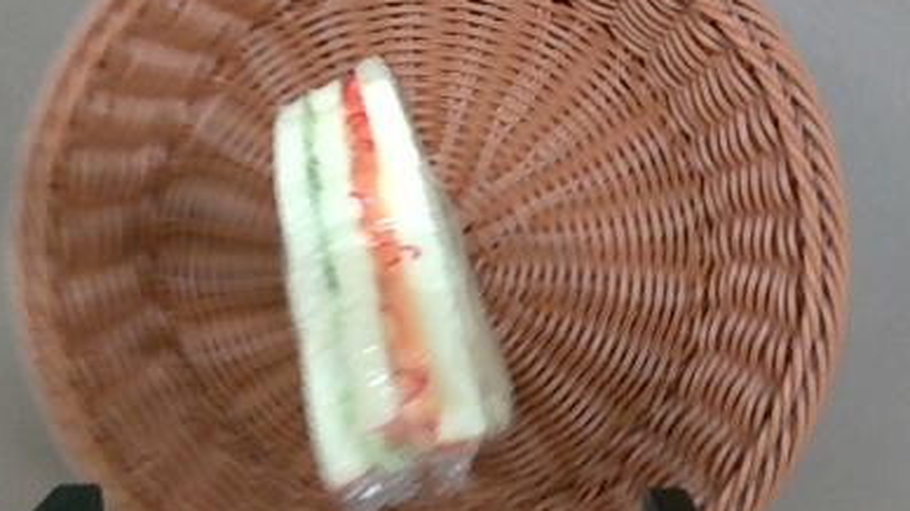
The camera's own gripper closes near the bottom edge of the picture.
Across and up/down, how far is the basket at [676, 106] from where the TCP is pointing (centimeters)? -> 10.1 centimetres to the right, 6.1 centimetres up
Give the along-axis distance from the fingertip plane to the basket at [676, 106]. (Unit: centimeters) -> 19.7 centimetres
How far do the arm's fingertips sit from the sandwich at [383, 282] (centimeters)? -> 10.8 centimetres
